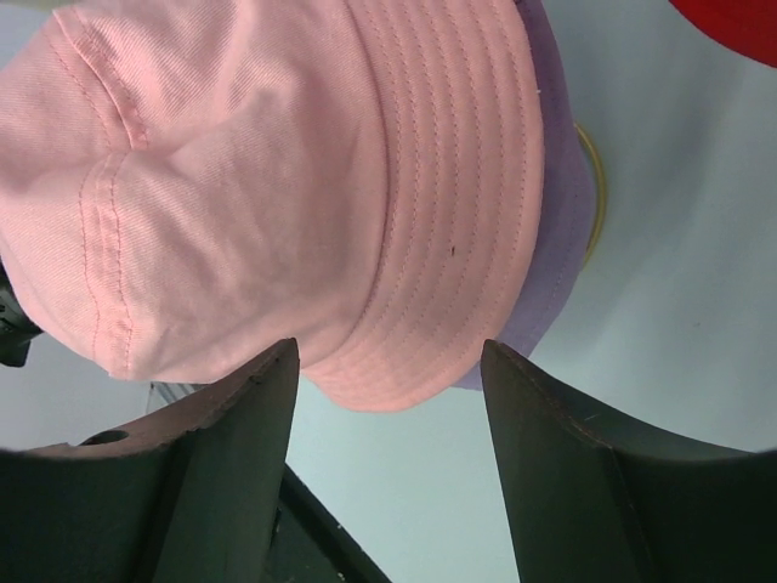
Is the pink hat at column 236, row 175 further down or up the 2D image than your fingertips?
up

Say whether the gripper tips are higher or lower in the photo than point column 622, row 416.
higher

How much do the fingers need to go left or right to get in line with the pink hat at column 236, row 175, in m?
left: 0.046m

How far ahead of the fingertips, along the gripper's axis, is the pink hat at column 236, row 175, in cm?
3.6cm

